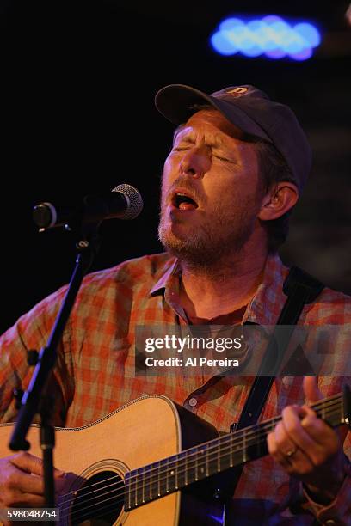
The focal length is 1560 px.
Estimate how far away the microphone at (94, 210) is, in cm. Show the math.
Edges: (32, 217), (142, 199)
Real size across the view ≈ 34.8 cm
Size in the image = √((142 − 32)² + (217 − 199)²) = 111 px
Distance = focal length × real size ÷ size in the image = 1560 × 34.8 ÷ 111 = 489.1 cm
